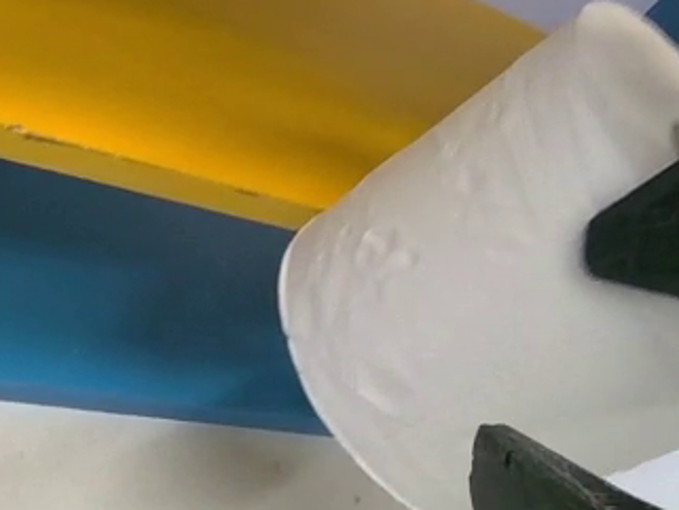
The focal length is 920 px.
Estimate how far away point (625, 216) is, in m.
0.18
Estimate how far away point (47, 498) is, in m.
0.36
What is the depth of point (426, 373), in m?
0.22
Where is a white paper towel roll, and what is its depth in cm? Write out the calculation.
Location: (455, 329)
Edges: (453, 115), (621, 468)
Apparent size = sqrt((621 - 453)^2 + (468 - 115)^2) = 391 px
Physical size ≈ 9.5 cm
Depth = focal length * physical size / apparent size = 920 * 9.5 / 391 = 22.4 cm
